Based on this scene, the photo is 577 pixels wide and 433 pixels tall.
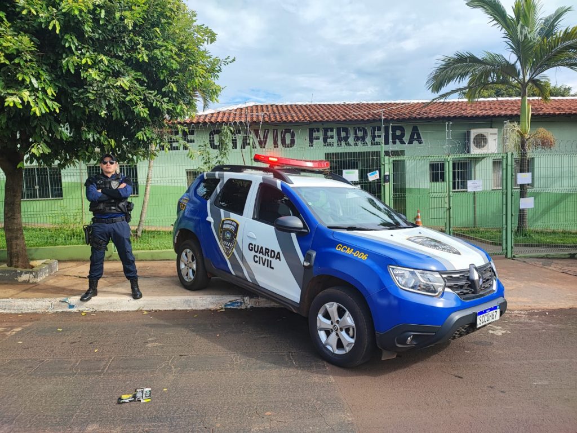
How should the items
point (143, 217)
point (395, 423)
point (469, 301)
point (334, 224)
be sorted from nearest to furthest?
point (395, 423)
point (469, 301)
point (334, 224)
point (143, 217)

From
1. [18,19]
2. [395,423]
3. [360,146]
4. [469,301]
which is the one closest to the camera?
[395,423]

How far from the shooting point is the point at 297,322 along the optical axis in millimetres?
5035

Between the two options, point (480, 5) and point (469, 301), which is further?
point (480, 5)

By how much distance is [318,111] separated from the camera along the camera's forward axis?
16000mm

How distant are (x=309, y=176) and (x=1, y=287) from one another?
16.9ft

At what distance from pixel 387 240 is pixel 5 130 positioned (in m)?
5.06

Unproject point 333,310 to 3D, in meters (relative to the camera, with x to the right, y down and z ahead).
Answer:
(0.41, 0.86, 3.75)

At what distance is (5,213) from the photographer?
22.6 feet

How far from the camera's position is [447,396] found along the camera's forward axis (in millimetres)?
3279

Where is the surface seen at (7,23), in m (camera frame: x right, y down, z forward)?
(-3.30, -2.26, 4.82)

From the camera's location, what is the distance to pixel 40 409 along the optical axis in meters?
3.02

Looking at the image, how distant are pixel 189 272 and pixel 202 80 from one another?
2.94 meters

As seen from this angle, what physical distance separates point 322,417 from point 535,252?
830cm

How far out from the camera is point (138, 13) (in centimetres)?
535

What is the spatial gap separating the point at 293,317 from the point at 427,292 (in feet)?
7.36

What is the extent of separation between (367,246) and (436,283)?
0.66 m

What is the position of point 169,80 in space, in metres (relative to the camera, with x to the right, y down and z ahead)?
(-1.75, -1.99, 6.02)

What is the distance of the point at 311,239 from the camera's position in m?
4.04

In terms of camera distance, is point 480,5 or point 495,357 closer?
point 495,357

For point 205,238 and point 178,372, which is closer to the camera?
point 178,372

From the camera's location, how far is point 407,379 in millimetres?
3553

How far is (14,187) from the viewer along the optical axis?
687 centimetres
